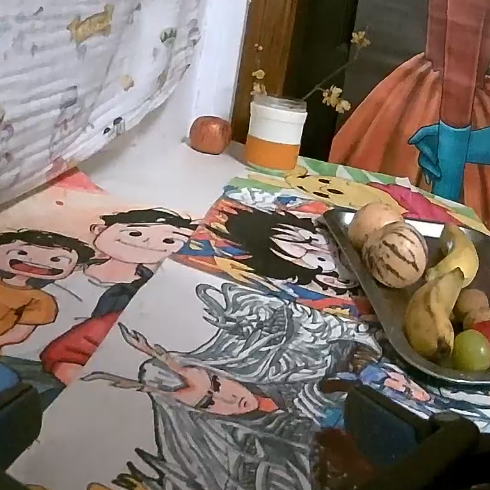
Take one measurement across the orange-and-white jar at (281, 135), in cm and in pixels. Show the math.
Real size ≈ 7.6 cm
Opposite edges: (248, 130), (300, 138)
Size in the image = √((300 − 248)² + (138 − 130)²) = 53 px
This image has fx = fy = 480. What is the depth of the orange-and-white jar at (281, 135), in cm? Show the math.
Depth = focal length × real size ÷ size in the image = 480 × 7.6 ÷ 53 = 68.8 cm
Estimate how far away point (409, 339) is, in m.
0.26
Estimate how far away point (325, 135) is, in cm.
92.6
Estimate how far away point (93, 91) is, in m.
0.39
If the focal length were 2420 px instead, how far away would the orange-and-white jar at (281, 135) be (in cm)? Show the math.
Depth = focal length × real size ÷ size in the image = 2420 × 7.6 ÷ 53 = 347.0 cm
